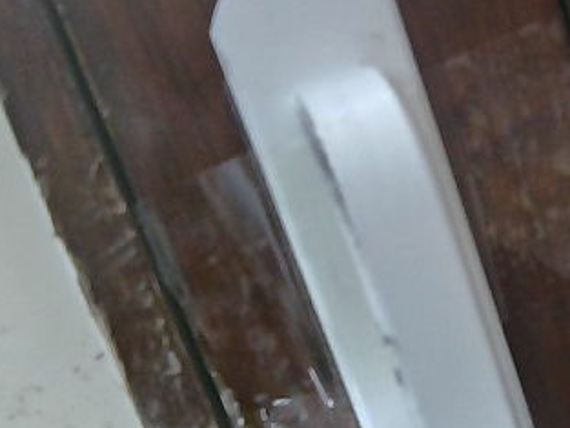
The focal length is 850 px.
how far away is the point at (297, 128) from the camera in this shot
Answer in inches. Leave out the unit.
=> 5.3
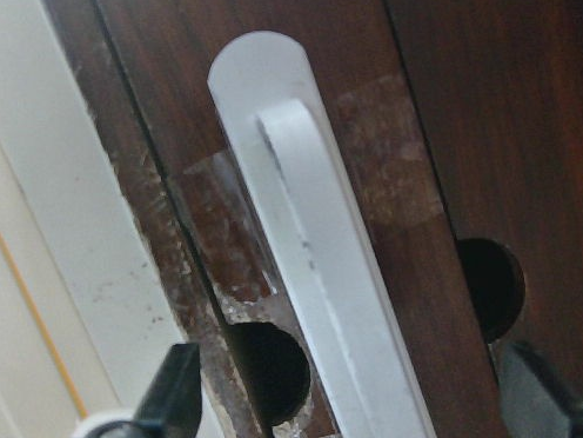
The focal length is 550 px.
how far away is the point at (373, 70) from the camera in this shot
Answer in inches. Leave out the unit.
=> 6.5
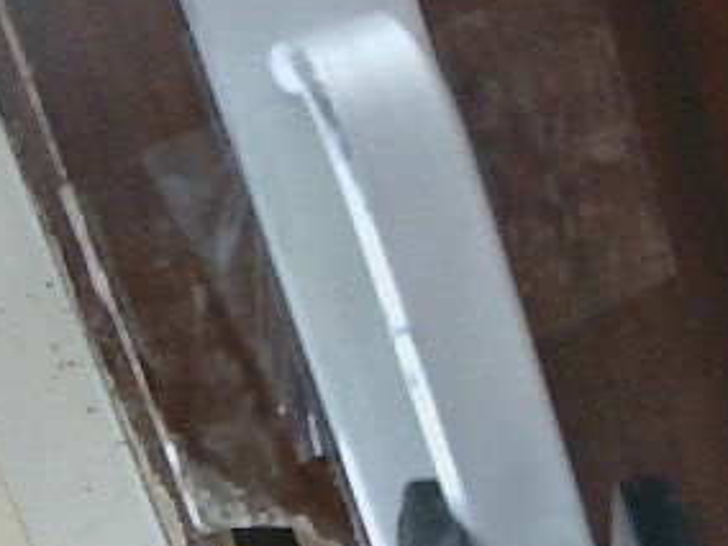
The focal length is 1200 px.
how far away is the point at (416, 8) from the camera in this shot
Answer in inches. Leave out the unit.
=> 6.1
